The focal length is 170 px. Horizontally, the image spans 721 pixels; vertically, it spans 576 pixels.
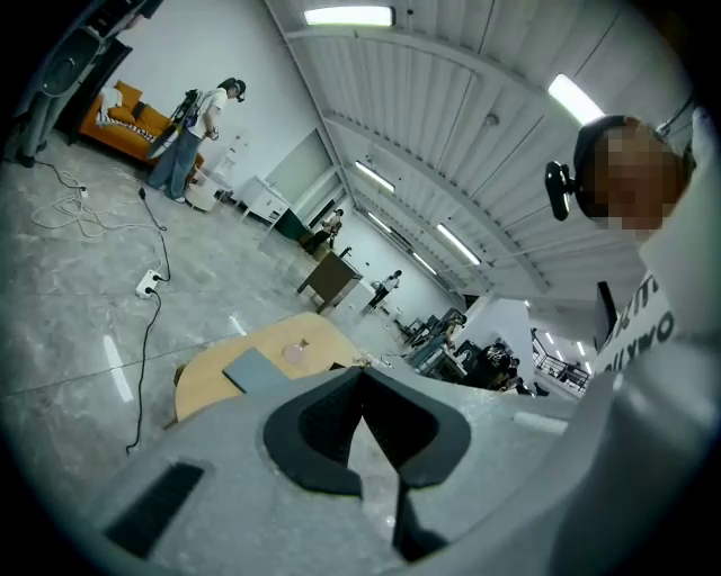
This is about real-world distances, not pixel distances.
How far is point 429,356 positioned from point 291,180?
18.566 ft

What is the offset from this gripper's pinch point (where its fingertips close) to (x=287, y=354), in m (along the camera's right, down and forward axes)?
(-0.286, 0.217, 0.460)

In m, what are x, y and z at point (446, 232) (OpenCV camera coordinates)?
(1.768, -1.064, 3.271)

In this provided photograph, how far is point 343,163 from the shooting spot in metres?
4.462

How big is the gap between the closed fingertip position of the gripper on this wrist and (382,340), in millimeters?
3613

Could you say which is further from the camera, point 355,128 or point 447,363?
point 447,363

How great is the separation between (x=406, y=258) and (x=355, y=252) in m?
1.618

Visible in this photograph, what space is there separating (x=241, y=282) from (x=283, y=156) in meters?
3.428

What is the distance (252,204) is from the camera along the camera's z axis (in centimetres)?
300.9

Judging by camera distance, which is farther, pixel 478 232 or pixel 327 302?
pixel 478 232

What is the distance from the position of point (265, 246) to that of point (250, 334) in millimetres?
2667

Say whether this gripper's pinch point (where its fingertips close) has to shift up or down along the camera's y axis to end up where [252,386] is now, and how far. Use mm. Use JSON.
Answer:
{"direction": "down", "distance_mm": 228}

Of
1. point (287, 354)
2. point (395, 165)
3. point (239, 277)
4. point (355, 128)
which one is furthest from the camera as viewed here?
point (395, 165)

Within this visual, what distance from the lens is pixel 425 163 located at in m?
2.476

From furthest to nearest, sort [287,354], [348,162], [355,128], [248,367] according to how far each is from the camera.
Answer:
[348,162] → [355,128] → [287,354] → [248,367]

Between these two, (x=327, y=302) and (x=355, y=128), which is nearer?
(x=327, y=302)

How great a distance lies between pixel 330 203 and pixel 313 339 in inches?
202.63

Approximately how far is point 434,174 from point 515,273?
8.415ft

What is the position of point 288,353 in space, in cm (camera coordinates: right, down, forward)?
(-27.4, 26.5, 57.1)

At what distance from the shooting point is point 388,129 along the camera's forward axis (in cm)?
234.6

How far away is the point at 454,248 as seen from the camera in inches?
161.67

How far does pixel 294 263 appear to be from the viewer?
128.13 inches

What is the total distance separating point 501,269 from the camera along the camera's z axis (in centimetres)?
310.9

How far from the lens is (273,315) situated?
1474mm

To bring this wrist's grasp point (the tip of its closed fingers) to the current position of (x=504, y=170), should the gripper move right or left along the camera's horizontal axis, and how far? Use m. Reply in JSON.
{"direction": "right", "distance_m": 1.716}

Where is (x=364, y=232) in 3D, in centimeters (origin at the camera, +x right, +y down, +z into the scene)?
(5.6, -162.4, 529.9)

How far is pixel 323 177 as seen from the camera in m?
4.708
